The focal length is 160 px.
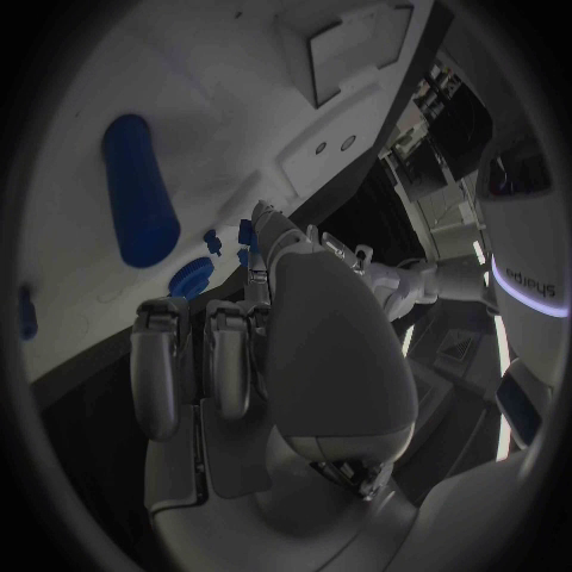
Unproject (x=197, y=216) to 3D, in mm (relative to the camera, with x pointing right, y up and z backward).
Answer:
(-67, 44, -114)

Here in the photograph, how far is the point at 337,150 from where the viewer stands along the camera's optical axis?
0.158 metres

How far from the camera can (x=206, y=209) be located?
116 mm

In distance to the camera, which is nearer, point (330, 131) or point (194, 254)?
point (330, 131)

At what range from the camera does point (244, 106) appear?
6.2cm

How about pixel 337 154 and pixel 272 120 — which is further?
pixel 337 154

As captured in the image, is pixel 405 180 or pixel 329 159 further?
pixel 405 180

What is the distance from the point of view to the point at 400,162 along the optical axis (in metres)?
1.004

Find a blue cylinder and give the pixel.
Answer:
(137, 191)

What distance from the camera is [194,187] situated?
89 mm

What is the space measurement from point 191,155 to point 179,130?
0.017 m

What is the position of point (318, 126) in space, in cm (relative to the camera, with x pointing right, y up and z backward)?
(3.2, 10.8, -11.0)

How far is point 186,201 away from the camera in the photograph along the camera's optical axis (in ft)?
0.305

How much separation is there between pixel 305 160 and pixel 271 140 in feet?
0.182

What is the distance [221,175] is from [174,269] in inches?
4.02

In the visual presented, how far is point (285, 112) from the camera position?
3.20 inches

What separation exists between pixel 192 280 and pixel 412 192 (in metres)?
1.584

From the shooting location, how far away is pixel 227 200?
12.6 centimetres
